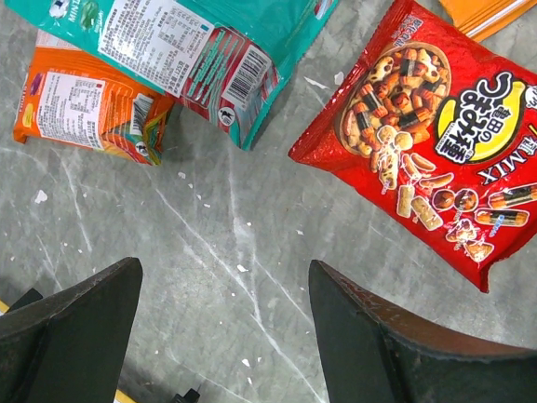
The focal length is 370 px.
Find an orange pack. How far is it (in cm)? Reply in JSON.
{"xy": [81, 102], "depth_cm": 24.9}
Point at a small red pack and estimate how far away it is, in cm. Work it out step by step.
Pixel: (428, 127)
Opposite edges: (394, 218), (505, 58)
Apparent size = √((505 − 394)² + (218 − 58)²) = 195 px
Actual size ≈ 10.4 cm
Distance from the camera = focal length × actual size / apparent size = 370 × 10.4 / 195 = 19.7 cm
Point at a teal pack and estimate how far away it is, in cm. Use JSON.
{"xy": [223, 56], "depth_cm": 22.4}
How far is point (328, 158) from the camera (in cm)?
22.1
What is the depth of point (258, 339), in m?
0.26
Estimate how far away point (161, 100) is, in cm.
26.0
